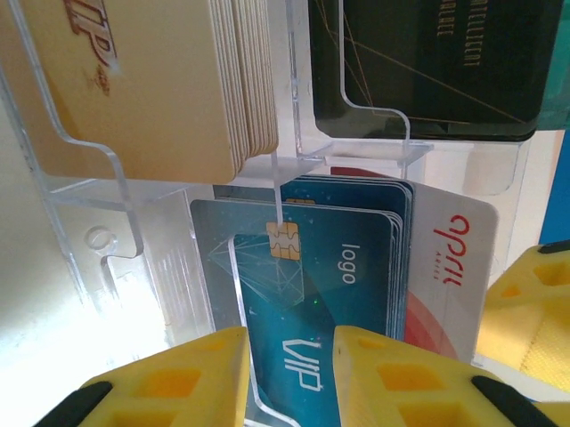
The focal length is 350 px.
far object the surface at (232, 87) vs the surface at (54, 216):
The surface at (54, 216)
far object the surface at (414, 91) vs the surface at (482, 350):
The surface at (482, 350)
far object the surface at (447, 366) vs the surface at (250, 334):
The surface at (250, 334)
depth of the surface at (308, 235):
93 mm
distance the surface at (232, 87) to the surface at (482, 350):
109 mm
